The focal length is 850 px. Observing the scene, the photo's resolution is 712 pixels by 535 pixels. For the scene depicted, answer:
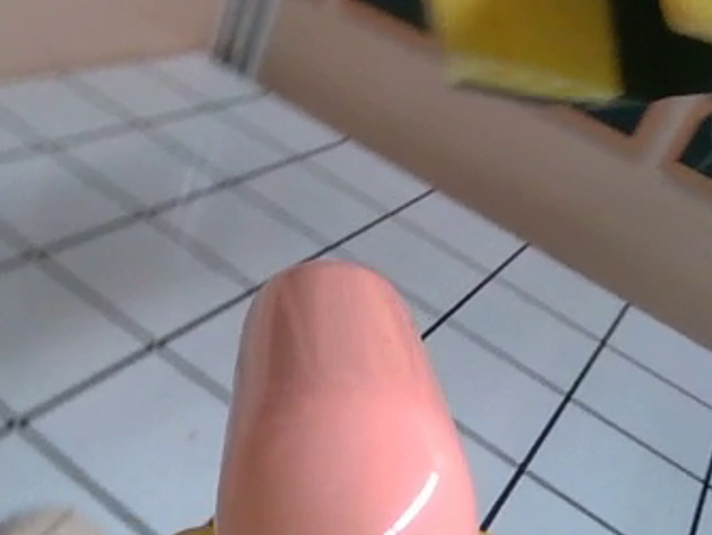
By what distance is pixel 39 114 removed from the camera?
64.7 centimetres

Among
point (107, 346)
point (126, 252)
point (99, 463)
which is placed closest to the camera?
point (99, 463)

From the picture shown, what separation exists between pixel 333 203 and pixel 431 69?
216 mm

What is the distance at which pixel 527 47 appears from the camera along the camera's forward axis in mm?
176

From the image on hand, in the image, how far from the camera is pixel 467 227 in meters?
0.752

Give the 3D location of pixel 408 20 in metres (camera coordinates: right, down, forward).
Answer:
(0.050, -0.243, 0.832)

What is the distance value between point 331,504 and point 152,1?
2.590 ft

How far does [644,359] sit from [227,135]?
0.391 meters

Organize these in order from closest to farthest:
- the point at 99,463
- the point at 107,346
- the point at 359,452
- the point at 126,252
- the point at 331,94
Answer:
the point at 359,452 → the point at 99,463 → the point at 107,346 → the point at 126,252 → the point at 331,94

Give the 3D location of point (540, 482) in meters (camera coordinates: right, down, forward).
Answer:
(0.106, 0.125, 0.495)

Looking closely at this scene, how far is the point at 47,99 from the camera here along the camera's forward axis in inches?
26.44

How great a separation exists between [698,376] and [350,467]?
26.38 inches

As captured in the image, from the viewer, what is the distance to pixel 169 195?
2.017ft

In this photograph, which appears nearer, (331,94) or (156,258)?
(156,258)

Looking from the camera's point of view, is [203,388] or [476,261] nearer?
[203,388]

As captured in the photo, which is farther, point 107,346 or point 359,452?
point 107,346

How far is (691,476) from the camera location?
0.555 metres

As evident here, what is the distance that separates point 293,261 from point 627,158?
347 mm

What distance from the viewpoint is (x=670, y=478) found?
54.4 cm

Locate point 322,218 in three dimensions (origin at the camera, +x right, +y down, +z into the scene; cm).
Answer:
(-2.7, -3.9, 67.2)

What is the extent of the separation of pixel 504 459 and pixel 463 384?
0.065 m

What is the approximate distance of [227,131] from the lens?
743 millimetres

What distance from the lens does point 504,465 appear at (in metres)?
0.495
